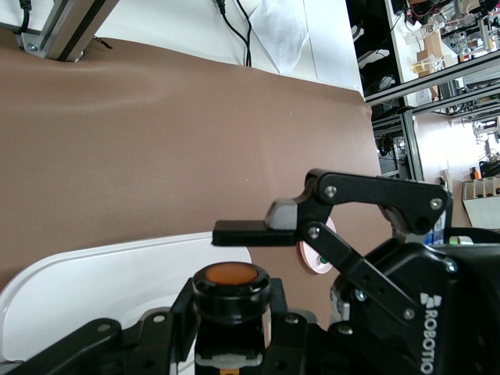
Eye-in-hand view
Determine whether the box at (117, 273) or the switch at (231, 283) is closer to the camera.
switch
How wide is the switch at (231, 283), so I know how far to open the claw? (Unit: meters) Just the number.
0.033
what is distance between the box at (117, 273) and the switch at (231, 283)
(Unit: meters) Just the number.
0.256
